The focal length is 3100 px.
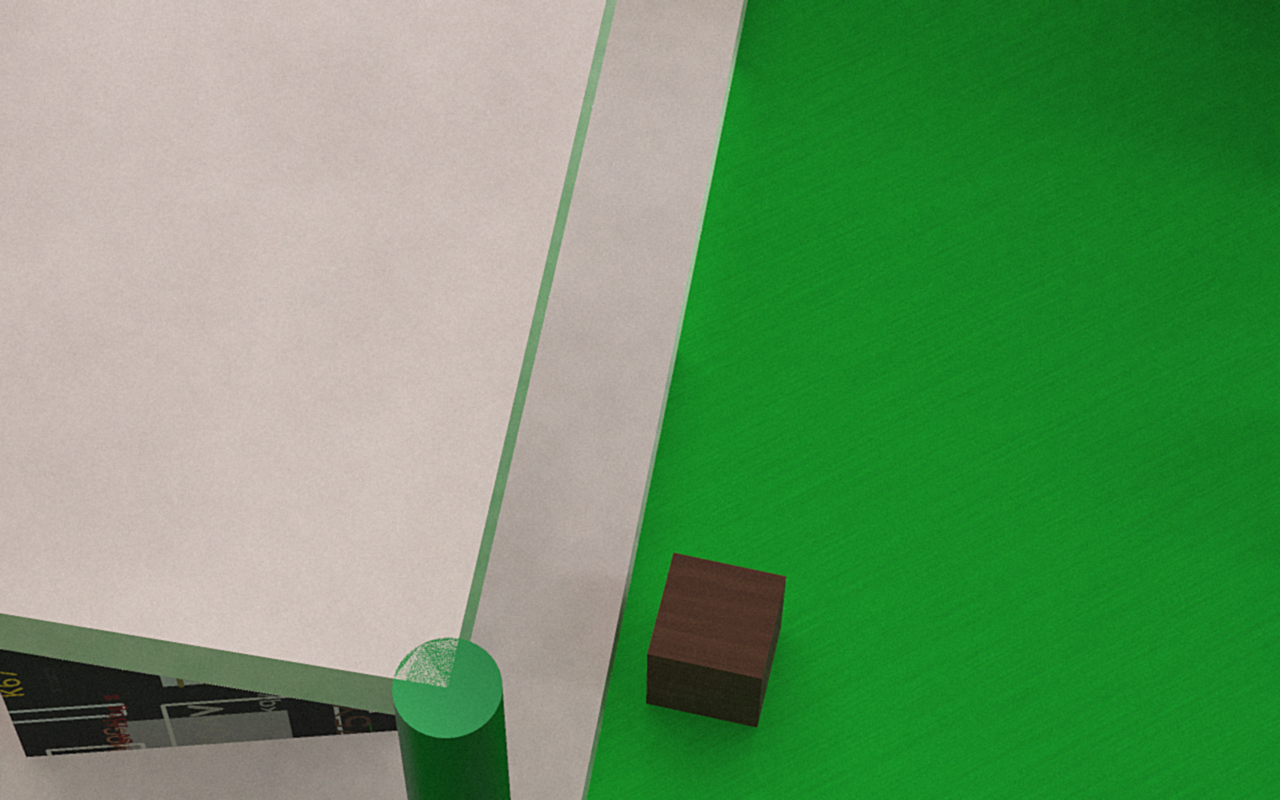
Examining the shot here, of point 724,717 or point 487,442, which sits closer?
point 487,442

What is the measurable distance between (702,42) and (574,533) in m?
0.155

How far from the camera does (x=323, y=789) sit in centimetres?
73.2

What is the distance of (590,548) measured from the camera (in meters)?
0.765

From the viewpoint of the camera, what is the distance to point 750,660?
73.4 cm

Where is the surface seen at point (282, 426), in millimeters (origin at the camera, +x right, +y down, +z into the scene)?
(-56, 4, 482)

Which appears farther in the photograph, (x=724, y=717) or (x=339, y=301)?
(x=724, y=717)

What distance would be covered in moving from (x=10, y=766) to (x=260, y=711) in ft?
0.207

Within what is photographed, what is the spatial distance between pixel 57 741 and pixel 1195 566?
0.930ft

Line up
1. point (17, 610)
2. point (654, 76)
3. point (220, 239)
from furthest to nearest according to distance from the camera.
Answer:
point (654, 76), point (220, 239), point (17, 610)

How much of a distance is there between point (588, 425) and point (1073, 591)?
0.128 m

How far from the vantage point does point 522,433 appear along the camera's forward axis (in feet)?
2.564

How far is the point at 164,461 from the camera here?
1.570 ft

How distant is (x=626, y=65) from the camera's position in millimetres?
840

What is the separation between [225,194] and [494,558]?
0.271 meters

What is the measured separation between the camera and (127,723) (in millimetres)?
723

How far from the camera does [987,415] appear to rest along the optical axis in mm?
800

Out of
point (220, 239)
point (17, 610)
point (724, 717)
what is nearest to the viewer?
point (17, 610)

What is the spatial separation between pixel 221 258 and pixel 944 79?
0.393 meters

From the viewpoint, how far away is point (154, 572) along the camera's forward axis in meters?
0.469

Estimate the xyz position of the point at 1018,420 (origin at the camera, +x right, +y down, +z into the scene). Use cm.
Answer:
(9.8, 0.5, 80.0)

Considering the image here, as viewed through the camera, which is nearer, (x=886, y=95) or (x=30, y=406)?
(x=30, y=406)

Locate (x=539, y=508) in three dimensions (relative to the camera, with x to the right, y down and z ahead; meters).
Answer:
(-0.025, 0.027, 0.771)
